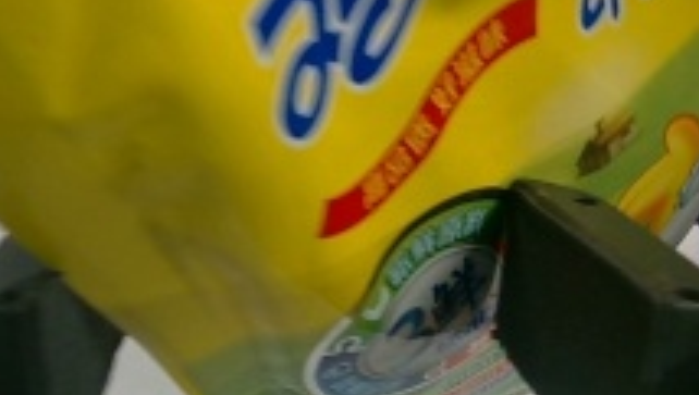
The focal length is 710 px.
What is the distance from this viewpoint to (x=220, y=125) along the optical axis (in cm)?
6.5

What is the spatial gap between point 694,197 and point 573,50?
61mm

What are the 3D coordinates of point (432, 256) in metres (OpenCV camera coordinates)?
(0.011, 0.008, 0.095)

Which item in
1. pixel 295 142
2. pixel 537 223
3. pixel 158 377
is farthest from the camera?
pixel 158 377

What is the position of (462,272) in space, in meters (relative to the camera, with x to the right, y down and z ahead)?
(0.015, 0.011, 0.101)

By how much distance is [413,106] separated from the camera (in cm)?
8.0

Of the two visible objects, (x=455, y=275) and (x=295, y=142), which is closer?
(x=295, y=142)

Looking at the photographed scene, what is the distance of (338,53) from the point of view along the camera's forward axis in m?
0.071

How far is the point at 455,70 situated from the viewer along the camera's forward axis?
8.2cm

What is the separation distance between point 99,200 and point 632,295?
5.7 centimetres

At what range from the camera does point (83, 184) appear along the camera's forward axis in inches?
2.54

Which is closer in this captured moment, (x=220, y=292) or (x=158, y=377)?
(x=220, y=292)

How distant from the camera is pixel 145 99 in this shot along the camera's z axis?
6.0 centimetres

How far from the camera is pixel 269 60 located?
0.066 metres

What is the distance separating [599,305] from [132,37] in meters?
0.060

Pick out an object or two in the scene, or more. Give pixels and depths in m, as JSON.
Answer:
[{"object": "pouch", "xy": [230, 73], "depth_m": 0.063}]

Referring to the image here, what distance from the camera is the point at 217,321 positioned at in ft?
0.272
